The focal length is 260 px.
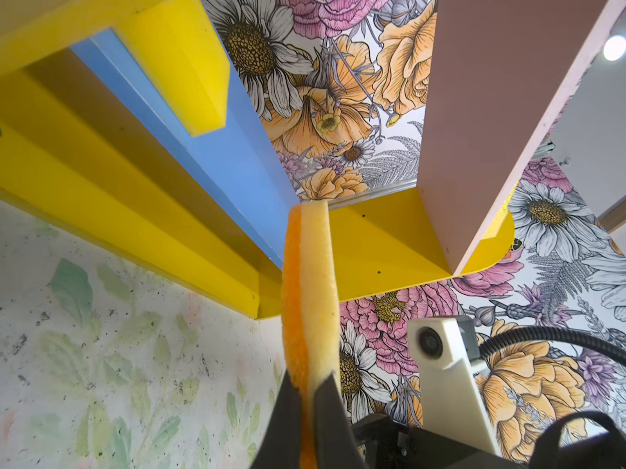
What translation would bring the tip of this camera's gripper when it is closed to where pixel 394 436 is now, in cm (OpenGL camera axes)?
(6.2, -9.1, -10.4)

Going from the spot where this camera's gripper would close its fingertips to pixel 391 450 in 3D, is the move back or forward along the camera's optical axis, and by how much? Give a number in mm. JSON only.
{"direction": "forward", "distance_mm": 100}

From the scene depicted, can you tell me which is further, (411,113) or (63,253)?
(411,113)

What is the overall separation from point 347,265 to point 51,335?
17.65 inches

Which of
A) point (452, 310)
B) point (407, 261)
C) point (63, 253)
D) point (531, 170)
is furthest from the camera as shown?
point (531, 170)

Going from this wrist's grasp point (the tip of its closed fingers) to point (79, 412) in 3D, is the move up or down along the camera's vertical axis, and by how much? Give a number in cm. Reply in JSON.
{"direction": "down", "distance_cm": 8.3}

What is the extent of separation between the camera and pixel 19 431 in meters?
0.174

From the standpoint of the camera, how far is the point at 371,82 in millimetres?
621

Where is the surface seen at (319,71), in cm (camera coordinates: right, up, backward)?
(1.5, 34.2, -58.1)

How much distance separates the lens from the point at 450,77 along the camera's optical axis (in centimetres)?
31.6

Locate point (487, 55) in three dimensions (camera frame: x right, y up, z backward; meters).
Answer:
(0.160, 0.153, -0.239)

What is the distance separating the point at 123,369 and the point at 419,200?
0.558m

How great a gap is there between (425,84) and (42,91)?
2.309 feet

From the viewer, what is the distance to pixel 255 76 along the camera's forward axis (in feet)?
1.857

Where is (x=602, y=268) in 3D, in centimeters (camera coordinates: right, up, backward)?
(77.8, -8.5, -72.7)

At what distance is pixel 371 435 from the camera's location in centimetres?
18.5

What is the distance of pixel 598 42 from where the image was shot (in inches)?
6.05

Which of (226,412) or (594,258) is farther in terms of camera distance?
(594,258)

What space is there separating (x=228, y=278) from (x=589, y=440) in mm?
436

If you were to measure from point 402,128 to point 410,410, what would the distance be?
2.348 feet

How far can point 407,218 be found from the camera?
0.565m

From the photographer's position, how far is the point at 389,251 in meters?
0.545

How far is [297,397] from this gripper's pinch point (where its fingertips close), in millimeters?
21

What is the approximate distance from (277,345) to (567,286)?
0.790 metres

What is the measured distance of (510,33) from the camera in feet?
0.676

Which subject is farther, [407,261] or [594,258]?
[594,258]

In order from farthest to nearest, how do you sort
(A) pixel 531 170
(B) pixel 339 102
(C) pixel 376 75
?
(A) pixel 531 170 → (B) pixel 339 102 → (C) pixel 376 75
